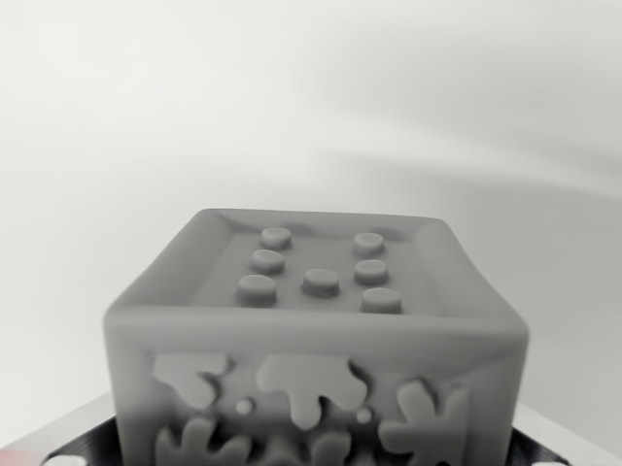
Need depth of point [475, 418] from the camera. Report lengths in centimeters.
7 centimeters
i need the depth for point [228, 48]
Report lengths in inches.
8 inches
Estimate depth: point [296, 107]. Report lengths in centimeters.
21 centimeters
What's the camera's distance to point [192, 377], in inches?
3 inches
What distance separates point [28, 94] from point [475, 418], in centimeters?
22 centimeters
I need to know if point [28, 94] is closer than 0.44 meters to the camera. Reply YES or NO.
YES
